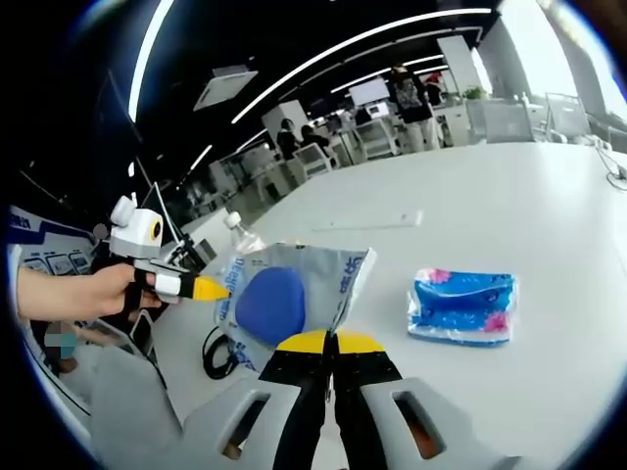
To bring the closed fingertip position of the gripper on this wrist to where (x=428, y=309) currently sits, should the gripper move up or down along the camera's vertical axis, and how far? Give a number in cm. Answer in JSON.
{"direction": "down", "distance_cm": 3.2}

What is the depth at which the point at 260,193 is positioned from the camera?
4704mm

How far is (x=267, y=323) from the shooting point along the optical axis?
0.15 metres

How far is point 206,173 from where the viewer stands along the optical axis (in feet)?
14.93

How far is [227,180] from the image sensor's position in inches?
189.62

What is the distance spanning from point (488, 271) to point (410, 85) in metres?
2.52

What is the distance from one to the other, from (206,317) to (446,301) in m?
0.51

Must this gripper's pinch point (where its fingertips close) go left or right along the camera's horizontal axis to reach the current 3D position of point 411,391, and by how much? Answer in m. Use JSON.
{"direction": "right", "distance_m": 0.018}

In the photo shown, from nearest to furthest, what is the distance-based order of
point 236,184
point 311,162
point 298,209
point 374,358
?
point 374,358
point 298,209
point 311,162
point 236,184

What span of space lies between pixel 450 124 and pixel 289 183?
10.829 feet

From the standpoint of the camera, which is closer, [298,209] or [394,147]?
[298,209]

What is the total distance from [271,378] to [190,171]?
5770 mm

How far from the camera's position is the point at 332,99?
3026 mm

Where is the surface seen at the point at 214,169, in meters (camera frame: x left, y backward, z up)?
(2.935, -4.623, 1.806)

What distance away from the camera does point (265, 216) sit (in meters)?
0.93

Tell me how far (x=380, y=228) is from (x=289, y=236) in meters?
0.29

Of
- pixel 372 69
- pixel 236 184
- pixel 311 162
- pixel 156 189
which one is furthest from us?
pixel 236 184

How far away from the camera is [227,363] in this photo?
264 mm

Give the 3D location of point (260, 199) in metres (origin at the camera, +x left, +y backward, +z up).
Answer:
(1.596, -4.746, 0.956)

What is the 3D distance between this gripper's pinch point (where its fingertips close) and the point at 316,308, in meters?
0.02

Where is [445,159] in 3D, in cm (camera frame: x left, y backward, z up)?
(-44.0, -63.7, 29.7)

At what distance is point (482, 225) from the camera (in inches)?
11.95

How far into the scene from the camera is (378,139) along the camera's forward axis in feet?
7.97

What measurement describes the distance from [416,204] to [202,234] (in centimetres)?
208.2

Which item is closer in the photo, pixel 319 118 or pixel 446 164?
pixel 446 164

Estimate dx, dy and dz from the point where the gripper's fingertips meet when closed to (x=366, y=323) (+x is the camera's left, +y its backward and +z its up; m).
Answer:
(-0.044, -0.134, -0.060)

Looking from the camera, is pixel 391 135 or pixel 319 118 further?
pixel 319 118
